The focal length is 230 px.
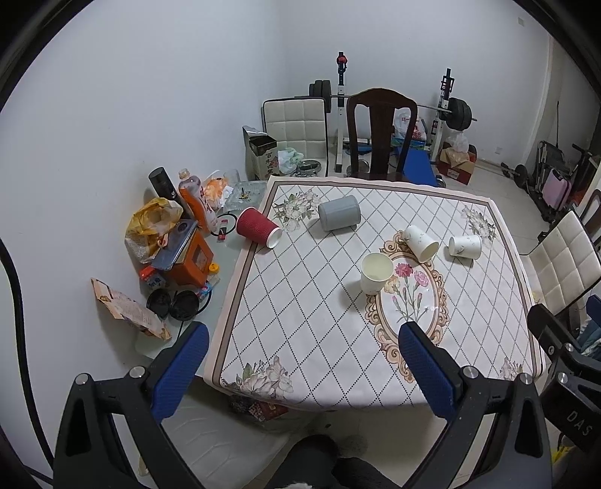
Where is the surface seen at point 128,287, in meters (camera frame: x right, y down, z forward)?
(-0.478, 0.089, 0.501)

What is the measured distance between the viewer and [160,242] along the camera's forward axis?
1.641 ft

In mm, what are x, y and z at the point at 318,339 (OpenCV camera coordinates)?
(37, 184, 483)

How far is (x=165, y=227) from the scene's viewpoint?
1.765 feet

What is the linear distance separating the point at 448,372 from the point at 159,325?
60.6 centimetres

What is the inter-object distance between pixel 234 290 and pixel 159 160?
465 millimetres

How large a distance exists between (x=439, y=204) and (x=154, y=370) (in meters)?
0.861

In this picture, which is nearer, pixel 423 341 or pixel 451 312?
pixel 423 341

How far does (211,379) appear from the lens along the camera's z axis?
0.437 meters

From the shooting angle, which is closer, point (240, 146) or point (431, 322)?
point (431, 322)

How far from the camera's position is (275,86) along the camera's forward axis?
1442mm

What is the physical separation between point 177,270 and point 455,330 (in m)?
0.704

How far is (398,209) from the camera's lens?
695 millimetres

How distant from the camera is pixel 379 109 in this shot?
3.506 ft

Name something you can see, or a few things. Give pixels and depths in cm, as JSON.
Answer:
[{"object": "yellow bag", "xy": [152, 222], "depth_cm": 52.3}, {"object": "orange bottle", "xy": [196, 201], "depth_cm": 60.1}, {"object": "orange box", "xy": [192, 261], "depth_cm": 53.4}]

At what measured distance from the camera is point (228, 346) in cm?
48.7

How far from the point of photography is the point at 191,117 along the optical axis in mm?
665

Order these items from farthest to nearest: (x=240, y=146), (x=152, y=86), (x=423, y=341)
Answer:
(x=240, y=146), (x=152, y=86), (x=423, y=341)
